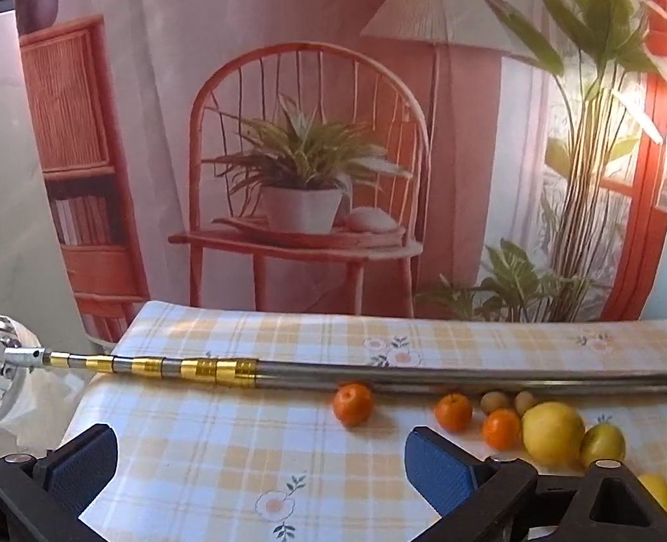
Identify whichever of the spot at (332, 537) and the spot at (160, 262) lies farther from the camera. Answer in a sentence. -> The spot at (160, 262) is more distant.
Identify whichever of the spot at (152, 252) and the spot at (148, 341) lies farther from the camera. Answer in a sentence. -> The spot at (152, 252) is more distant.
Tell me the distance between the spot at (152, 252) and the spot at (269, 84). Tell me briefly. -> Just about 15.4 inches.
